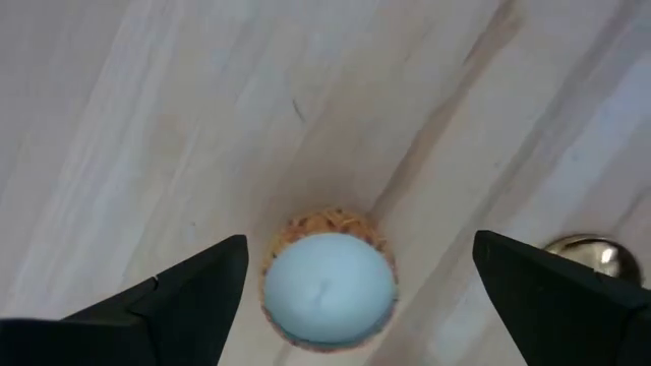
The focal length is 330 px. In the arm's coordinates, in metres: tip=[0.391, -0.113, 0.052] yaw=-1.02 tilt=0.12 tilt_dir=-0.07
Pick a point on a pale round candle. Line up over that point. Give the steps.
Pale round candle: pixel (329, 281)
Going straight down, the gripper lands at: (341, 196)
Error right in the image: about -0.008 m
Error up in the image: about -0.028 m
Image right, in the arm's axes = (cos(yaw), sin(yaw)) = (cos(-1.02), sin(-1.02)) = (0.523, -0.852)
Image up, in the arm's axes = (-sin(yaw), cos(yaw)) = (0.852, 0.523)
Move = error right * image right + error up * image up = -0.008 * (0.523, -0.852) + (-0.028) * (0.852, 0.523) = (-0.028, -0.008) m
Target = tip + move = (0.391, -0.113) + (-0.028, -0.008) = (0.363, -0.121) m
Length of the move = sqrt((-0.028)^2 + (-0.008)^2) = 0.029 m
Lined up already (within 0.02 m)? 0.029 >= 0.02, so no
